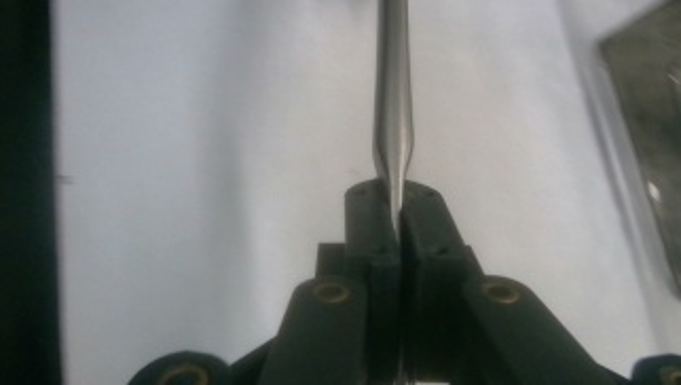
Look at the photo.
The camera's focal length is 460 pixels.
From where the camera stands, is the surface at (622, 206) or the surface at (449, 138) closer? surface at (449, 138)
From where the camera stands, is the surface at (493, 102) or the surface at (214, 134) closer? surface at (214, 134)
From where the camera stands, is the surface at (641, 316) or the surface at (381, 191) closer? surface at (381, 191)
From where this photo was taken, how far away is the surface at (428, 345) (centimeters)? 8
